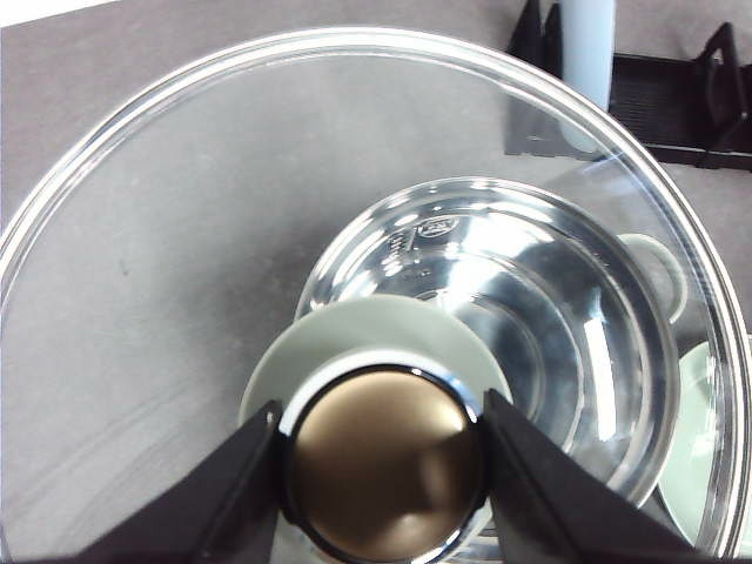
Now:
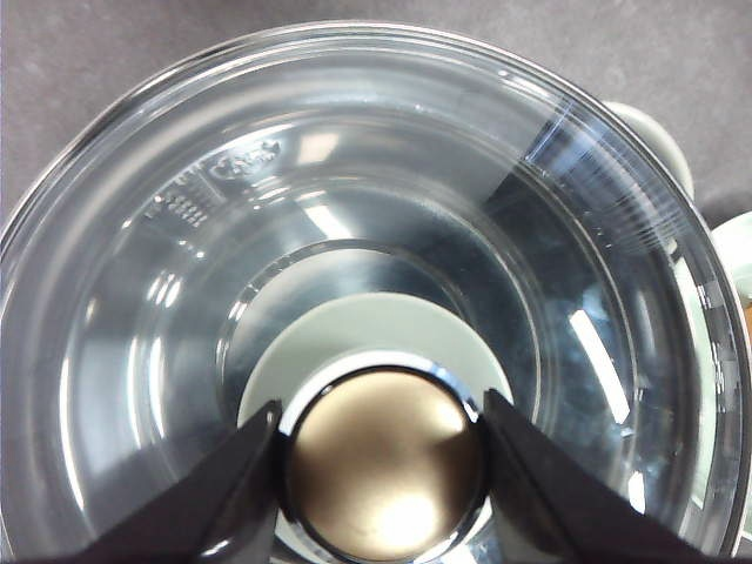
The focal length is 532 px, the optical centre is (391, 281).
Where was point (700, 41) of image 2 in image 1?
[716, 222]
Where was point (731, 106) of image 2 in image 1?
[734, 267]
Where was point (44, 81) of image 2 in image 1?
[298, 166]
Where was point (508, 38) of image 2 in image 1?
[586, 196]
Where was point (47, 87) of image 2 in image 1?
[299, 170]
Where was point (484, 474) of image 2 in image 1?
on the gripper
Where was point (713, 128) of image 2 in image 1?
hidden
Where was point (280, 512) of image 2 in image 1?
on the gripper
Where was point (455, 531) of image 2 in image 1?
on the gripper
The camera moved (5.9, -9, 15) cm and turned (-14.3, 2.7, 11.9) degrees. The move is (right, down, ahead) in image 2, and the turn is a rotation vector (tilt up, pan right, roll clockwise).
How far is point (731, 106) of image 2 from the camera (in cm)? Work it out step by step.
In image 1: (734, 267)
Lens distortion: small
With the camera's turn undone = (734, 267) rotated by (14.3, -2.7, -11.9) degrees = (693, 62)
Shift in y = 62 - 106 = -44 px
Pixels from centre = 62 - 281 = -219 px
Depth = (focal length × move down - pixels from centre × move ahead) / shift = (532 × (-9) - (-219) × 15) / (-44) = (-4788 - (-3285)) / (-44) = -1503 / (-44) = 34.2 cm
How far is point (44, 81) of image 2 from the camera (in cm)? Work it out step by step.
In image 1: (298, 166)
Lens distortion: small
With the camera's turn undone = (298, 166) rotated by (14.3, -2.7, -11.9) degrees = (224, 42)
Shift in x = 224 - 44 = 180 px
Pixels from centre = 224 - 391 = -167 px
Depth = (focal length × move right - pixels from centre × move ahead) / shift = (532 × 5.9 - (-167) × 15) / 180 = (3138.8 - (-2505)) / 180 = 5643.8 / 180 = 31.4 cm
